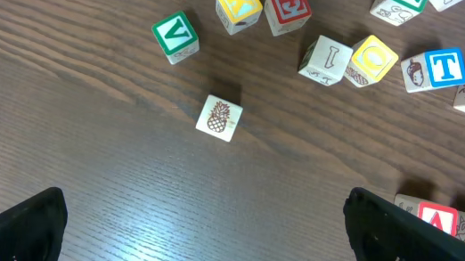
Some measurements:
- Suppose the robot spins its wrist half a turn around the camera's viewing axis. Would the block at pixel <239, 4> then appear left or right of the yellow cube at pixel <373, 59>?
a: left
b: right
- b
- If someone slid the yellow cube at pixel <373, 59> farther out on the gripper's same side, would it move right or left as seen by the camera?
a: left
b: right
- b
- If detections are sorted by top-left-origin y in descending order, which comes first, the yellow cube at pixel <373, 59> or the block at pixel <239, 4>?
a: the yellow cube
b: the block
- a
